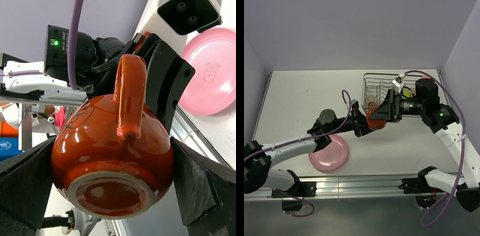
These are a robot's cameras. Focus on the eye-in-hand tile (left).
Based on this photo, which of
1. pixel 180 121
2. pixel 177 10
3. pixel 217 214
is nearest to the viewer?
pixel 217 214

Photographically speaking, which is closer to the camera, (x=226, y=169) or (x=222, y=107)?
(x=226, y=169)

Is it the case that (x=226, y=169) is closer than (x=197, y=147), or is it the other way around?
(x=226, y=169)

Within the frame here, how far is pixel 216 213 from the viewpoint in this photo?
7.2 cm

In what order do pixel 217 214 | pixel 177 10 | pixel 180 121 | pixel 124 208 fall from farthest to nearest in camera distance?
pixel 180 121
pixel 177 10
pixel 124 208
pixel 217 214

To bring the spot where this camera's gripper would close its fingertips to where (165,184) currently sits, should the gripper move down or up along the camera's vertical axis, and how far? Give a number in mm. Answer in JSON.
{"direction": "down", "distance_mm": 22}

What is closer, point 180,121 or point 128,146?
point 128,146

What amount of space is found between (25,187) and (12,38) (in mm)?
716

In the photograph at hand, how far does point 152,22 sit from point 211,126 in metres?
0.34

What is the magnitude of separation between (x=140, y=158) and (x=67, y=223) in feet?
3.51

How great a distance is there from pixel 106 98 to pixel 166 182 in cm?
6.3

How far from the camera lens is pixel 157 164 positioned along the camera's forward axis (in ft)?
0.36

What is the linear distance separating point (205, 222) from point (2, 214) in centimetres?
8.5

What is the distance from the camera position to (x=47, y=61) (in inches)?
9.07

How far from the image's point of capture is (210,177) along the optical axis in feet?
0.26

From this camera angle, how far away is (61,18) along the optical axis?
0.67 metres

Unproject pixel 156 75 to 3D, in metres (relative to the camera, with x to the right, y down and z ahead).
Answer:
(0.034, -0.038, 0.171)

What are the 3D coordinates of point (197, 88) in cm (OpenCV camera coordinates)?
(20.0, -7.3, 47.9)

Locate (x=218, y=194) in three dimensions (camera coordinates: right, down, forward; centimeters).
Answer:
(3.7, 2.8, 7.1)

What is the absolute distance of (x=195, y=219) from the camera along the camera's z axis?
9.4cm

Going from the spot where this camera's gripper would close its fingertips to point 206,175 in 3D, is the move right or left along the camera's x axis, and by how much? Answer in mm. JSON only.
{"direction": "right", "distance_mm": 41}

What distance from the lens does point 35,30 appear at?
0.67m

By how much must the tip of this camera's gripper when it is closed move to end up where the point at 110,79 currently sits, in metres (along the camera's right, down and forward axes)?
(-0.004, -0.057, 0.046)

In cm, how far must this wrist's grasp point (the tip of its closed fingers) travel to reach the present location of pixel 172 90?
7.8

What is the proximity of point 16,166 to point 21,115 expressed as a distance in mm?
1003

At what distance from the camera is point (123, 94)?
0.10 m

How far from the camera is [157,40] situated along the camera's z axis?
0.17 m
